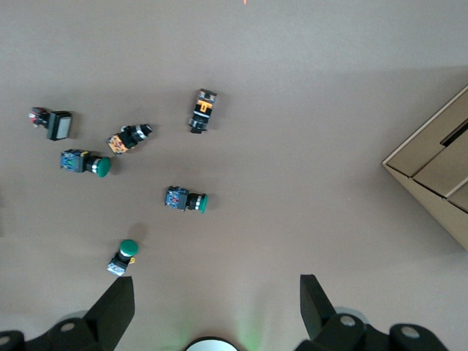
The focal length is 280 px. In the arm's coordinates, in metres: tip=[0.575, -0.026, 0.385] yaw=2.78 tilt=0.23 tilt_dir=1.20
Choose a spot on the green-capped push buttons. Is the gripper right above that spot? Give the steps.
Green-capped push buttons: pixel (186, 199)
Going straight down, the gripper lands at: (228, 138)
Error right in the image: about -0.081 m
Error up in the image: about -0.115 m
Image right, in the arm's axes = (cos(yaw), sin(yaw)) = (cos(2.78), sin(2.78)) = (-0.935, 0.354)
Image up, in the arm's axes = (-sin(yaw), cos(yaw)) = (-0.354, -0.935)
Move = error right * image right + error up * image up = -0.081 * (-0.935, 0.354) + (-0.115) * (-0.354, -0.935) = (0.116, 0.079) m
New position = tip + move = (0.575, -0.026) + (0.116, 0.079) = (0.691, 0.053) m
Length of the move = sqrt(0.116^2 + 0.079^2) = 0.140 m
Lined up (within 0.02 m)? 0.140 >= 0.02, so no
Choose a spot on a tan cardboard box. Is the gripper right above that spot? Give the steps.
Tan cardboard box: pixel (439, 176)
Going straight down, the gripper lands at: (228, 138)
Error right in the image: about 0.318 m
Error up in the image: about -0.033 m
Image right, in the arm's axes = (cos(yaw), sin(yaw)) = (cos(2.78), sin(2.78)) = (-0.935, 0.354)
Image up, in the arm's axes = (-sin(yaw), cos(yaw)) = (-0.354, -0.935)
Move = error right * image right + error up * image up = 0.318 * (-0.935, 0.354) + (-0.033) * (-0.354, -0.935) = (-0.286, 0.143) m
New position = tip + move = (0.575, -0.026) + (-0.286, 0.143) = (0.289, 0.117) m
Length of the move = sqrt((-0.286)^2 + 0.143^2) = 0.320 m
Lined up (within 0.02 m)? 0.320 >= 0.02, so no
